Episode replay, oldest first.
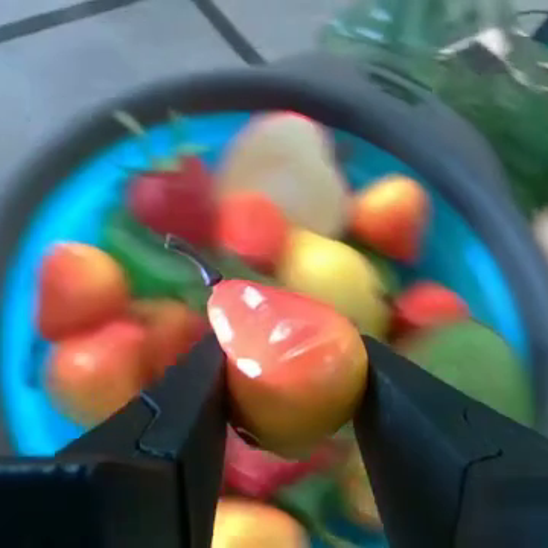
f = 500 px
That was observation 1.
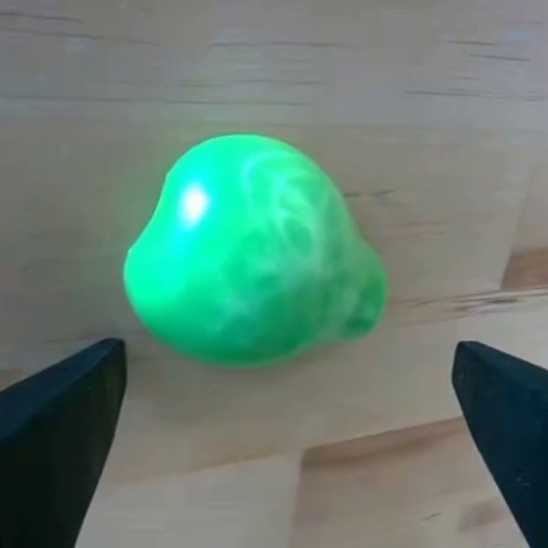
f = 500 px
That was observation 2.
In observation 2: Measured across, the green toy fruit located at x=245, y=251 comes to 4.5 cm.
